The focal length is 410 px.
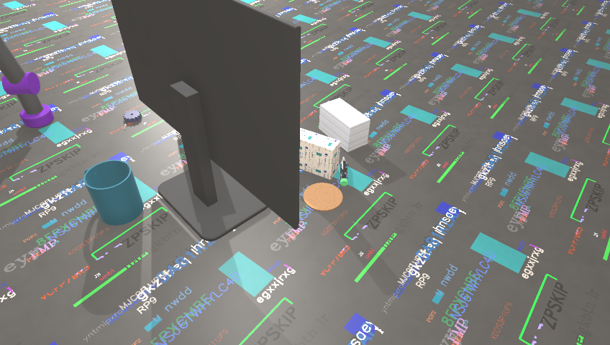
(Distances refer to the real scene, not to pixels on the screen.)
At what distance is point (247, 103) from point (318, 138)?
34.9 centimetres

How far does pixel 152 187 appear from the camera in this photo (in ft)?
3.10

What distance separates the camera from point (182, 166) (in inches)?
39.40

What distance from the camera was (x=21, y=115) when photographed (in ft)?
3.59

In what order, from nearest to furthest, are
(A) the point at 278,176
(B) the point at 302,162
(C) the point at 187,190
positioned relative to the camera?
(A) the point at 278,176, (C) the point at 187,190, (B) the point at 302,162

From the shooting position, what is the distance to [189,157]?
83.1 centimetres

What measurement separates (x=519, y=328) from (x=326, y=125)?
0.63 m

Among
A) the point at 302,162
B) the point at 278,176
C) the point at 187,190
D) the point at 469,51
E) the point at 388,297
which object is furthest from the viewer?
the point at 469,51

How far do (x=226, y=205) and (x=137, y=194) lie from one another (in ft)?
0.60

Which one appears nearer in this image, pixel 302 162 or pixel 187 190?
pixel 187 190

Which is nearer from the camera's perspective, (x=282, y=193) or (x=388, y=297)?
(x=282, y=193)

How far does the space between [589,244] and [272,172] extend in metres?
0.67

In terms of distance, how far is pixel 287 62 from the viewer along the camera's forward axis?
0.50 meters

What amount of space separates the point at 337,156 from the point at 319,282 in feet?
1.02

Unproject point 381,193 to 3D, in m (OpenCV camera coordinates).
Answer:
(0.174, 0.048, 0.940)

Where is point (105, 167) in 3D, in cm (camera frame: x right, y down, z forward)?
(-41.4, -1.0, 85.7)

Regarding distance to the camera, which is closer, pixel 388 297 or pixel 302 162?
pixel 388 297

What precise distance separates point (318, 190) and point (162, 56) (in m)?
0.43

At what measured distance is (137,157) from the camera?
1.02m

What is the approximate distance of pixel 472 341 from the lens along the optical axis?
2.231 ft

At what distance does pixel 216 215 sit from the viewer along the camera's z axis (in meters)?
0.87

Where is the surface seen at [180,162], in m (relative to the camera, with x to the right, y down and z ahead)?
(-0.306, -0.026, 1.013)

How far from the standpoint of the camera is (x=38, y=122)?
110.0 centimetres
